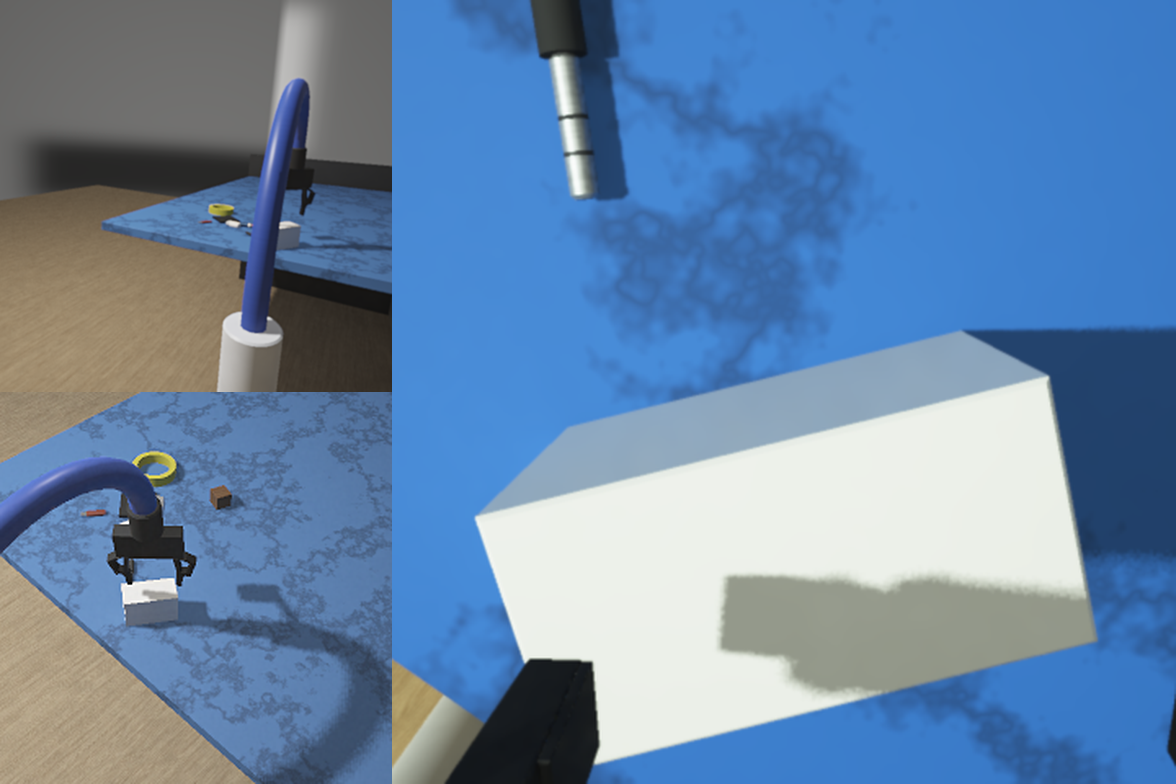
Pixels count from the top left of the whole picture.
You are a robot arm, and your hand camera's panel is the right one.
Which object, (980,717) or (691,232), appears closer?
(691,232)

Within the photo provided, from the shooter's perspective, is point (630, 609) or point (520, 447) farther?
point (520, 447)

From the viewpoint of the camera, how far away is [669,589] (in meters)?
0.136

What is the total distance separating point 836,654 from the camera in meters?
0.139

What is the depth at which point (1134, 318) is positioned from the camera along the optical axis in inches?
7.62

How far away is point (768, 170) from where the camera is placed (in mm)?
186

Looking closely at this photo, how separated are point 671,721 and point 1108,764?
13.7 centimetres

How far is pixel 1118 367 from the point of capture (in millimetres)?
196

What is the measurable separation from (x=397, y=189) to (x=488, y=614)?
4.07 inches

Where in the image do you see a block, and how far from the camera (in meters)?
(798,541), 0.135 meters

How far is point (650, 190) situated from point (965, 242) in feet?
0.241

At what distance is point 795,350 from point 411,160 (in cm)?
9.6

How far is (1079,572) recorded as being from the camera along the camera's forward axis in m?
0.137

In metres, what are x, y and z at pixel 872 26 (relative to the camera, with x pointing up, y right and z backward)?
(0.081, 0.020, -0.180)

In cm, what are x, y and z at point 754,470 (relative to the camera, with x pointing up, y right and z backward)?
(-1.3, -0.5, -13.3)

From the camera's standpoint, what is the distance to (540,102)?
0.598ft

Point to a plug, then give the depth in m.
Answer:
(568,88), 0.174 m

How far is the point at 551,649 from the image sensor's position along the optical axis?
138mm
